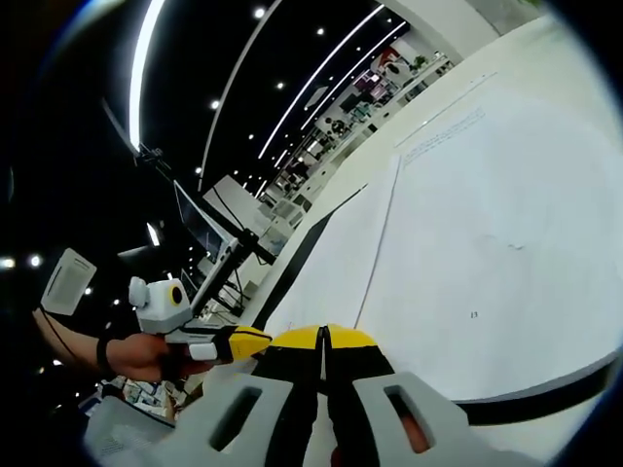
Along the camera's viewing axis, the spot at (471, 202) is 99 millimeters out.
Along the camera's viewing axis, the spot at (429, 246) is 111 millimeters out.
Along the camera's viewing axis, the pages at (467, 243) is 85 millimeters out.
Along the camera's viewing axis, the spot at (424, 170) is 182 millimeters out.
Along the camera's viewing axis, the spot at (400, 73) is 2894 millimeters out.
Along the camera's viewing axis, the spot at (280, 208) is 3401 millimeters out.
